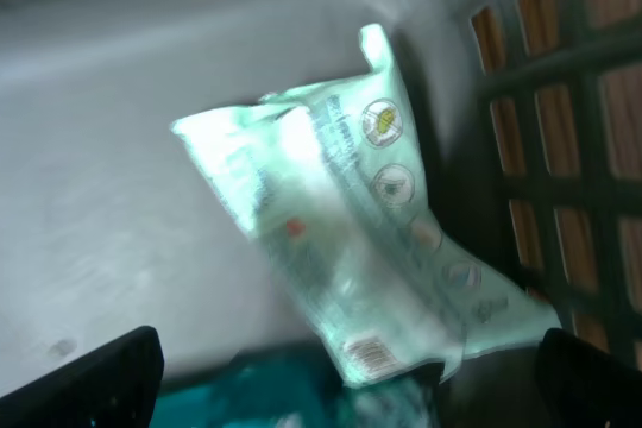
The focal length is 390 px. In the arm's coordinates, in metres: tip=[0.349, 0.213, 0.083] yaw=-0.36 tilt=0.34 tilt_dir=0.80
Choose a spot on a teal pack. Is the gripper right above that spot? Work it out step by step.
Teal pack: at (308, 156)
Going straight down, the gripper lands at: (328, 302)
Gap right in the image ~ -0.006 m
Gap up in the image ~ 0.048 m
Image right, in the arm's axes = (cos(yaw), sin(yaw)) = (cos(-0.36), sin(-0.36)) = (0.936, -0.352)
Image up, in the arm's axes = (-sin(yaw), cos(yaw)) = (0.352, 0.936)
Move = gap right * image right + gap up * image up = -0.006 * (0.936, -0.352) + 0.048 * (0.352, 0.936) = (0.011, 0.047) m
Goal = tip + move = (0.349, 0.213) + (0.011, 0.047) = (0.360, 0.260) m
Length of the move = sqrt(0.011**2 + 0.047**2) = 0.048 m
Lined up (within 0.02 m)? 0.048 >= 0.02, so no
